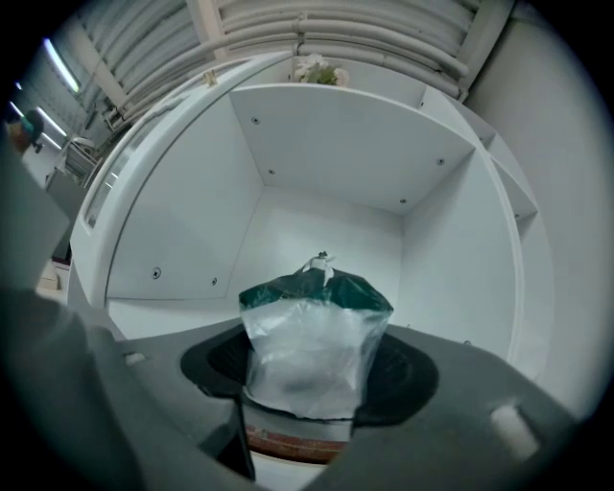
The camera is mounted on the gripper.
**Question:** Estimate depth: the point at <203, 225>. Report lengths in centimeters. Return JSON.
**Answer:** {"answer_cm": 19.9}

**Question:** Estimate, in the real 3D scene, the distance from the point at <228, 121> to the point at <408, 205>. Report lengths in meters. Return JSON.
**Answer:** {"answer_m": 0.417}

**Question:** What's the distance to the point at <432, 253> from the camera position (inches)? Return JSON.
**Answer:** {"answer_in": 8.8}

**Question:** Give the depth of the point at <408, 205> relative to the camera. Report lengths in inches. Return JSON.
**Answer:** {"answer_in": 12.5}

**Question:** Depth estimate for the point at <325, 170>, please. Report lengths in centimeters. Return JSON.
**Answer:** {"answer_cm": 29.4}

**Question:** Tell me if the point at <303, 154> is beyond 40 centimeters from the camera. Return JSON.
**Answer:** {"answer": false}

